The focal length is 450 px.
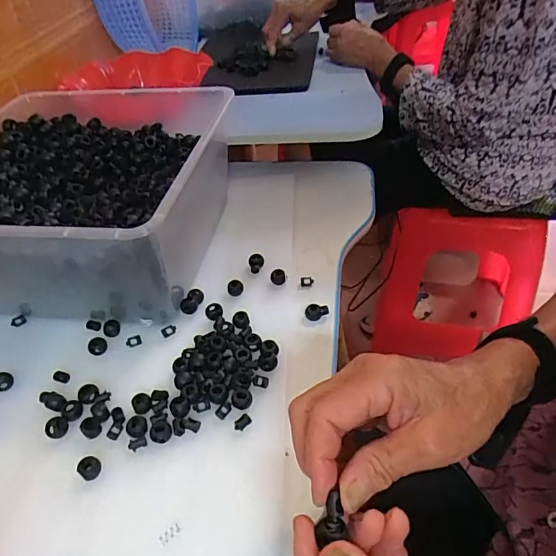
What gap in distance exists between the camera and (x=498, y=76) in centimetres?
63.3

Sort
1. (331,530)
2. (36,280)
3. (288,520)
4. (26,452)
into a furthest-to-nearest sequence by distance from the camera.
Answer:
(36,280) > (26,452) > (288,520) > (331,530)

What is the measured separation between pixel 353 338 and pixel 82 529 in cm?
102.8

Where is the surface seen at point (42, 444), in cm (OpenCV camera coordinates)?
(-19.7, 13.9, 37.7)

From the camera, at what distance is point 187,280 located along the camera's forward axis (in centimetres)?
49.1

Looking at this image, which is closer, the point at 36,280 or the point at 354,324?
the point at 36,280

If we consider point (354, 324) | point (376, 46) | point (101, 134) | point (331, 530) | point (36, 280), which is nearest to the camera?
point (331, 530)

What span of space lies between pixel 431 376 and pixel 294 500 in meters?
0.160

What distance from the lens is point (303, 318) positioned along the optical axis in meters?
0.473

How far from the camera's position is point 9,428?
392 mm

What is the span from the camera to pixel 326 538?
23.6 centimetres

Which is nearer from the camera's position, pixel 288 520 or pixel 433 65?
pixel 288 520

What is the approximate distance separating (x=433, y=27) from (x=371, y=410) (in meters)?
2.465

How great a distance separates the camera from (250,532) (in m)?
0.321

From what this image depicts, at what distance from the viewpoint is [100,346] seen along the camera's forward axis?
449 millimetres

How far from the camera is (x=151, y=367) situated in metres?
0.429

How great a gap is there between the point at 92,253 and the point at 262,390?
0.618 ft

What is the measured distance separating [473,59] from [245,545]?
2.217 ft

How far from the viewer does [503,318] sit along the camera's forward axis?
1.011m

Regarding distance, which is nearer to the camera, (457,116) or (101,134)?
(101,134)

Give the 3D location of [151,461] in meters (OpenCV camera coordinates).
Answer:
(-0.101, 0.145, 0.358)

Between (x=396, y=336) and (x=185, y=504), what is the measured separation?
904 millimetres

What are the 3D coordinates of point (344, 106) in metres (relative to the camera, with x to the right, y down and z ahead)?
(0.114, -0.292, 0.766)
